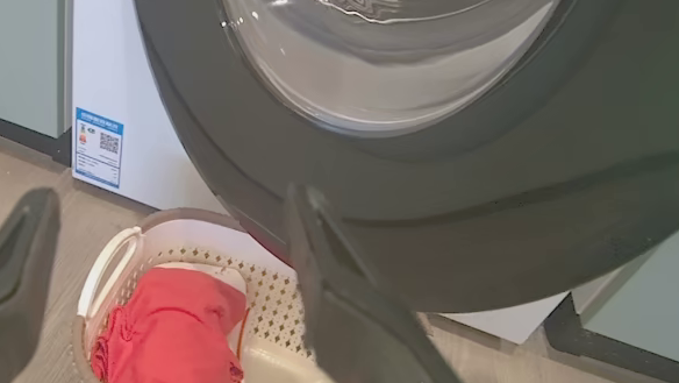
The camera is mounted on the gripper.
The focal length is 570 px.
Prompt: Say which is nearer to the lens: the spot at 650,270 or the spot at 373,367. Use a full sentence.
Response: In this photo, of the spot at 650,270 and the spot at 373,367, the one closer to the camera is the spot at 373,367.

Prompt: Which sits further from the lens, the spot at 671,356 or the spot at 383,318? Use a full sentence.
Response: When the spot at 383,318 and the spot at 671,356 are compared by camera distance, the farther is the spot at 671,356.

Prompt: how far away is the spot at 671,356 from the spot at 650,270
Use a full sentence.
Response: Between the spot at 650,270 and the spot at 671,356, the distance is 13.4 centimetres.

